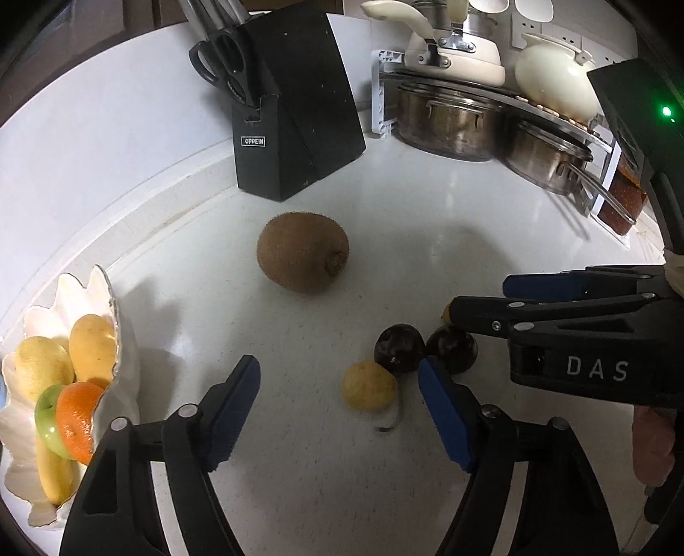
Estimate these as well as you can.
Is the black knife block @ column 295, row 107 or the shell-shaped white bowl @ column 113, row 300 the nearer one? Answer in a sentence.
The closer one is the shell-shaped white bowl.
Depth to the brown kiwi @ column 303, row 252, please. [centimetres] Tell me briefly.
14.9 cm.
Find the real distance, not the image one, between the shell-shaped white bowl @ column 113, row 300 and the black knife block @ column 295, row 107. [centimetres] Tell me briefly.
approx 22.8 cm
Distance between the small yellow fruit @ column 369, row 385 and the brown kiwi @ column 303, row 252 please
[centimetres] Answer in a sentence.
It's about 8.1 cm.
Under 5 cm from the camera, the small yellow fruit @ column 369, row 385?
Nope
